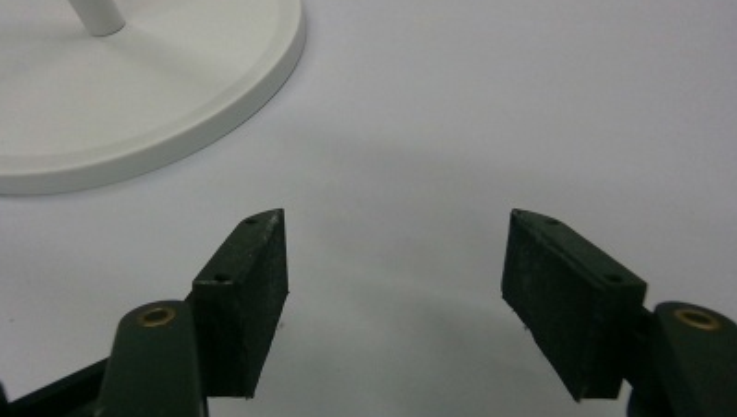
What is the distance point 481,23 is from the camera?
0.22m

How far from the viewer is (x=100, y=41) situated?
0.20m

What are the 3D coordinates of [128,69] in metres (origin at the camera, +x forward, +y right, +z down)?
(0.183, -0.111, -0.065)

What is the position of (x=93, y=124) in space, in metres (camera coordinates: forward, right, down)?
(0.162, -0.113, -0.035)

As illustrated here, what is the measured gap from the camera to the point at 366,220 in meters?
0.15

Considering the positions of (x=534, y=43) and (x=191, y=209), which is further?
(x=534, y=43)

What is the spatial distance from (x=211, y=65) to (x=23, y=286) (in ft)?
0.38

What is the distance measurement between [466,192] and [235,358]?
0.358ft

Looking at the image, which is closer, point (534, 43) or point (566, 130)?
point (566, 130)

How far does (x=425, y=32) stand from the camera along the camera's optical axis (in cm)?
21.3

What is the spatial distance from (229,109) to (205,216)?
0.05 m

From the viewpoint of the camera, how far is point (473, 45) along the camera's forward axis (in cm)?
20.7

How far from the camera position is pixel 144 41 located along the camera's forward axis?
19.5 centimetres

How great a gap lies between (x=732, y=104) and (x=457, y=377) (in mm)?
179

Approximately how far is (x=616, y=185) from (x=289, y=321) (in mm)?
131

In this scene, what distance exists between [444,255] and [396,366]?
0.133ft

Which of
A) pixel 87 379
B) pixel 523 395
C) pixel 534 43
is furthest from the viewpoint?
pixel 534 43

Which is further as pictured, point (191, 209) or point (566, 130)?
point (566, 130)

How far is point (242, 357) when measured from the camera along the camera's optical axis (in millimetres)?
67

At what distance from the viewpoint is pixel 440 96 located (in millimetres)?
184

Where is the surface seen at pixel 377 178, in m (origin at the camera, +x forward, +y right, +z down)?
(0.157, 0.004, -0.012)

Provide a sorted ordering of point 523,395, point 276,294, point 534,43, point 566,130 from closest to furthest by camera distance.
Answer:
point 276,294 < point 523,395 < point 566,130 < point 534,43

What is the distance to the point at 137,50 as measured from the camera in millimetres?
191
